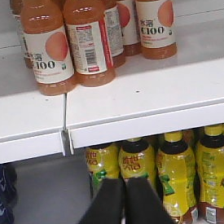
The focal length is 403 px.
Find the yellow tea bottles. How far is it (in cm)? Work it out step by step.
Location: (190, 173)
Edge pixels: (160, 182), (195, 180)
Apparent size = √((195 − 160)² + (182 − 180)²) = 35 px
Actual size ≈ 6.1 cm
Depth = focal length × actual size / apparent size = 403 × 6.1 / 35 = 70.2 cm
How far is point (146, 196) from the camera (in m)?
0.10
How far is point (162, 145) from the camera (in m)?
0.69
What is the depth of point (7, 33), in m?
0.83
